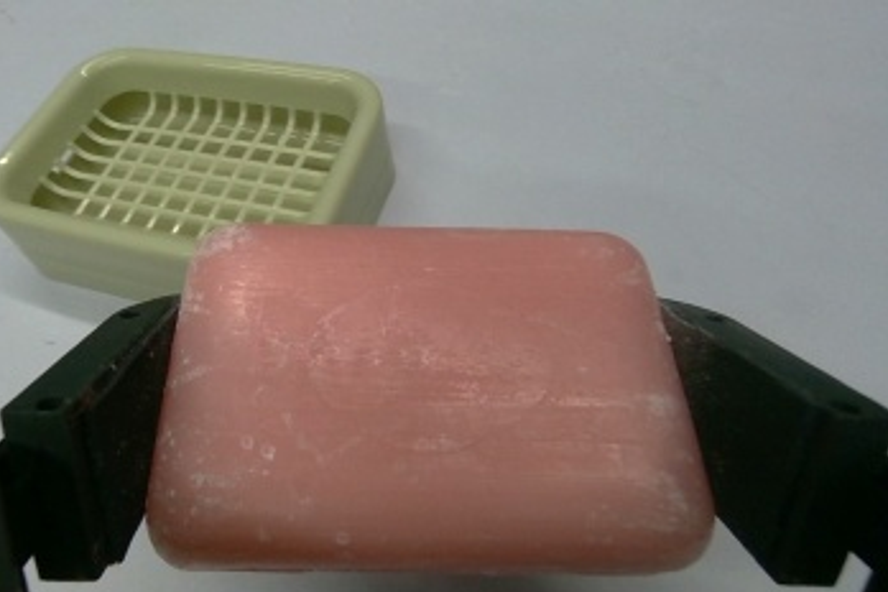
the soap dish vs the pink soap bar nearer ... the pink soap bar
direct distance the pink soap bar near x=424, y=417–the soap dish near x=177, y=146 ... 16.3 centimeters
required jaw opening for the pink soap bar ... 4.8 centimeters
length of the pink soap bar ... 7.1 centimeters
